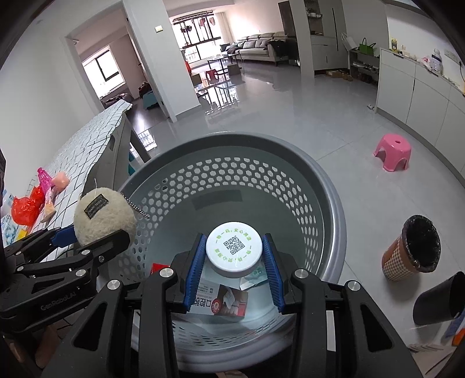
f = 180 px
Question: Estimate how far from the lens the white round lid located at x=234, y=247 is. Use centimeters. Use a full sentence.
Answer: From where the picture was taken, the white round lid located at x=234, y=247 is about 11.5 centimeters away.

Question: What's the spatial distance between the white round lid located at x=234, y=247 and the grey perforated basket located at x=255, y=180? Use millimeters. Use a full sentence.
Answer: The distance of the white round lid located at x=234, y=247 from the grey perforated basket located at x=255, y=180 is about 159 millimeters.

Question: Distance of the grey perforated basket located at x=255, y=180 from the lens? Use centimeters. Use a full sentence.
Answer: From the viewpoint of this photo, the grey perforated basket located at x=255, y=180 is 25.9 centimeters away.

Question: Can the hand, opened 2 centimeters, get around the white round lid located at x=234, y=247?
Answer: no

